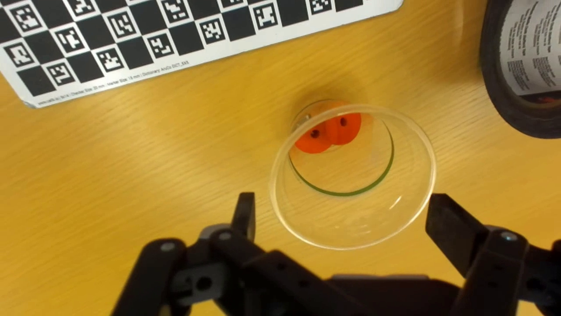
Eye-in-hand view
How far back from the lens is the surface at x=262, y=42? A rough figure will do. Somewhere near 24cm.
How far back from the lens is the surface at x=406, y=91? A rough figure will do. Somewhere near 27cm.
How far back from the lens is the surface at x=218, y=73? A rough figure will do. Somewhere near 26cm.
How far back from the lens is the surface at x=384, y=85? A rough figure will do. Somewhere near 27cm.
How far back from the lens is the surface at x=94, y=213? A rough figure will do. Somewhere near 31cm.
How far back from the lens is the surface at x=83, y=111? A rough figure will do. Somewhere near 27cm.
